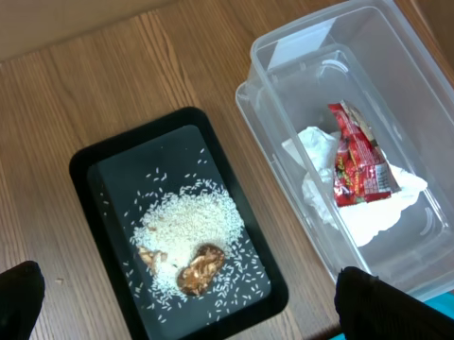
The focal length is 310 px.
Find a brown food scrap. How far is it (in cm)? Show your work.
Location: (195, 278)
Opposite edges: (185, 293), (216, 246)
Size in the image = √((216 - 185)² + (293 - 246)²) = 56 px
Actual size ≈ 6.9 cm
Depth = focal length · actual size / size in the image = 310 · 6.9 / 56 = 38.2 cm
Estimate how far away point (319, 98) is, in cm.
44.2
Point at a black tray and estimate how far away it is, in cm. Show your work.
Location: (174, 142)
Opposite edges: (104, 263), (248, 205)
Size in the image = √((248 - 104)² + (263 - 205)²) = 155 px
Actual size ≈ 20.0 cm
Depth = focal length · actual size / size in the image = 310 · 20.0 / 155 = 40.0 cm
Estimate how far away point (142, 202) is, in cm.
40.7
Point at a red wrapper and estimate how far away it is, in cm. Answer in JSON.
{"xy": [363, 183], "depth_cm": 35.9}
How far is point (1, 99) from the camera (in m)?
0.43
